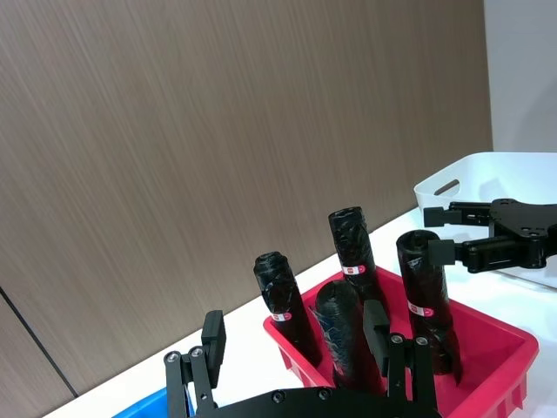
Given the spot at pixel (372, 385) and the spot at pixel (51, 105), the farther one from the lens is the spot at pixel (51, 105).
The range from the camera to the spot at pixel (280, 271) is 39.5 centimeters.
Along the camera's viewing axis, the spot at pixel (250, 33) is 53.6 centimeters out.
Seen from the camera, the spot at pixel (0, 289) lies at a depth of 45.1 centimeters.
